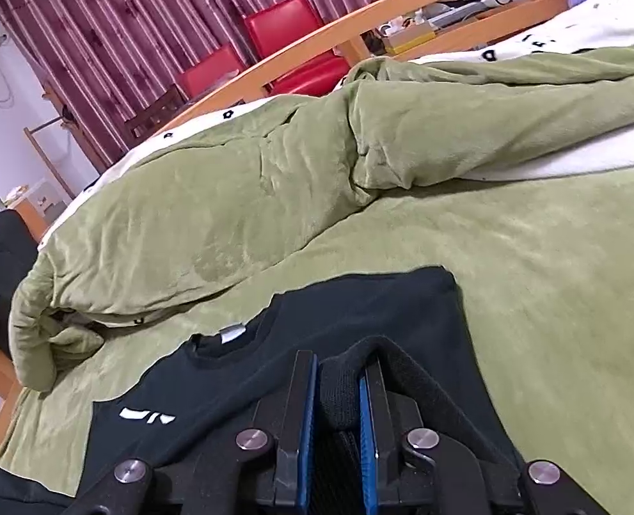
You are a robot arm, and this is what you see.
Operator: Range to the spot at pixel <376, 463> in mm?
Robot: Approx. 74mm.
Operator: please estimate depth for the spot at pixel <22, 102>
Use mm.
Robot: Approx. 1957mm.
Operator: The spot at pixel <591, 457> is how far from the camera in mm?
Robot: Approx. 190mm.
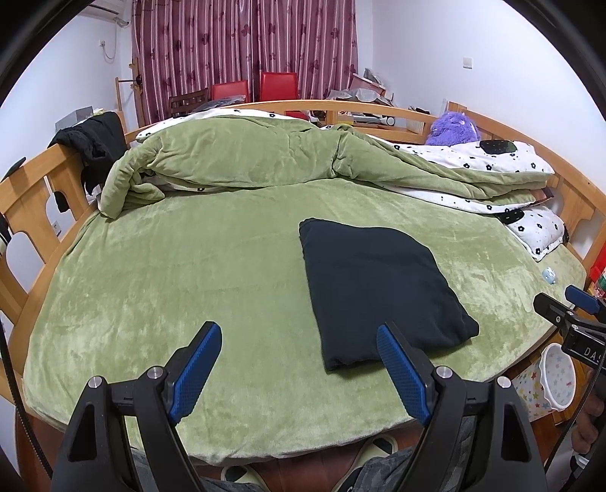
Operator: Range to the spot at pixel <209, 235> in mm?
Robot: Approx. 569mm.
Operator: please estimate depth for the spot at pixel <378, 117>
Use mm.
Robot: Approx. 1857mm.
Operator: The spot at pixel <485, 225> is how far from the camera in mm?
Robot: Approx. 634mm.
